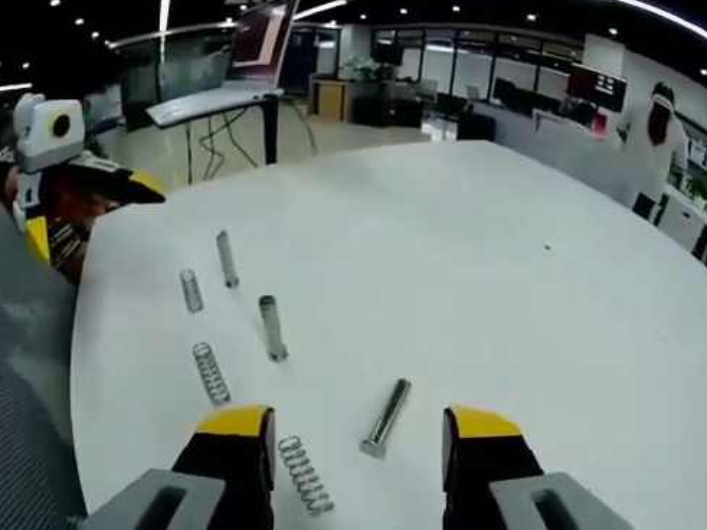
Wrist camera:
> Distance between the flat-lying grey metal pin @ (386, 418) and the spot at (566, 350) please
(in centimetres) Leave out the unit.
19.2
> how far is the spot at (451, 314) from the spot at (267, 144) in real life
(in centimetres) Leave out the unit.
75.5
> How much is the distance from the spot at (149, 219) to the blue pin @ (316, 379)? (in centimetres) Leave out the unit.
Not visible
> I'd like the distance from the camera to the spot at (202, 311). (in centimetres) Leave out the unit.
26.1
